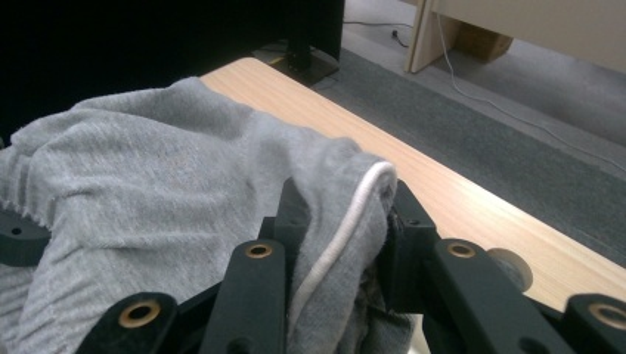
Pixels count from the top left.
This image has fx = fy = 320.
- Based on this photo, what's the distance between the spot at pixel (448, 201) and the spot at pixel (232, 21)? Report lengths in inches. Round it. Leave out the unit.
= 44
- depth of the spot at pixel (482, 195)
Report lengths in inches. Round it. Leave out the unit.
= 15
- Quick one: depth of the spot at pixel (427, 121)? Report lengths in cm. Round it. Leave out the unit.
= 154
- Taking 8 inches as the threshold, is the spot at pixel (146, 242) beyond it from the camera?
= no
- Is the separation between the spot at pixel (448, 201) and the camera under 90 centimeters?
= yes
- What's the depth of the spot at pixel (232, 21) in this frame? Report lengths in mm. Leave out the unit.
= 1193
